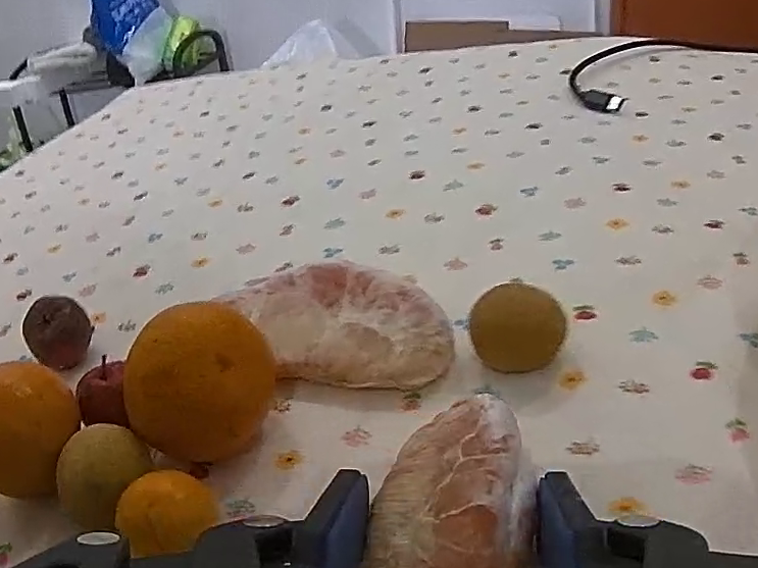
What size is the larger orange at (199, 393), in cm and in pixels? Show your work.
Real size ≈ 4.1 cm
Endpoints: (199, 303), (199, 461)
Size in pixels = 461 - 303 = 158 px
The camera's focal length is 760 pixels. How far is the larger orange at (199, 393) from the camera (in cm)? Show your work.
Depth = focal length * real size / size in pixels = 760 * 4.1 / 158 = 19.7 cm
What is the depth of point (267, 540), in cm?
9.7
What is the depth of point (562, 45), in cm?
45.5
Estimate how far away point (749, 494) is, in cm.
16.5
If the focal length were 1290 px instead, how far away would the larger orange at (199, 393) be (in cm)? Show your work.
Depth = focal length * real size / size in pixels = 1290 * 4.1 / 158 = 33.5 cm
